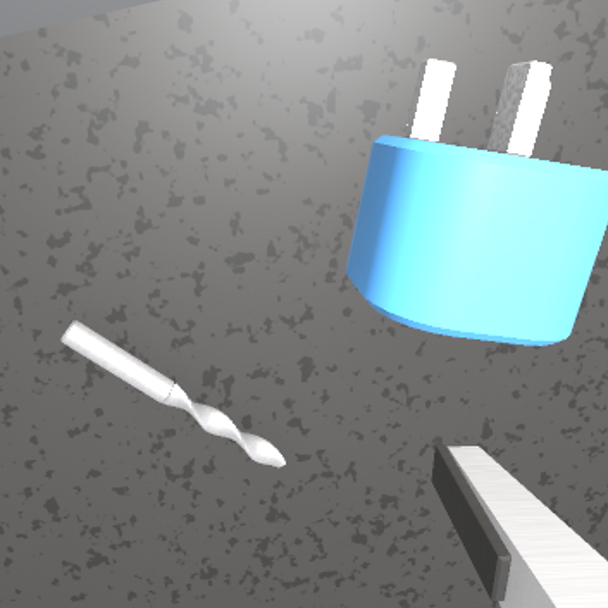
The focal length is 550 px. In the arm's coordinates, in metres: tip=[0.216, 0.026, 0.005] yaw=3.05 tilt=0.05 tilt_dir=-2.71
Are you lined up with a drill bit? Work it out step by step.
Drill bit: pixel (164, 390)
Going straight down, the gripper lands at: (199, 391)
Error right in the image ≈ -0.008 m
Error up in the image ≈ 0.004 m
Image right, in the arm's axes = (cos(yaw), sin(yaw)) = (cos(3.05), sin(3.05)) = (-0.996, 0.091)
Image up, in the arm's axes = (-sin(yaw), cos(yaw)) = (-0.091, -0.996)
Move = error right · image right + error up · image up = -0.008 · (-0.996, 0.091) + 0.004 · (-0.091, -0.996) = (0.008, -0.005) m
New position = tip + move = (0.216, 0.026) + (0.008, -0.005) = (0.224, 0.021) m
Distance to move = √(0.008² + (-0.005)²) = 0.009 m
Lined up (within 0.02 m)? 0.009 < 0.02, so yes
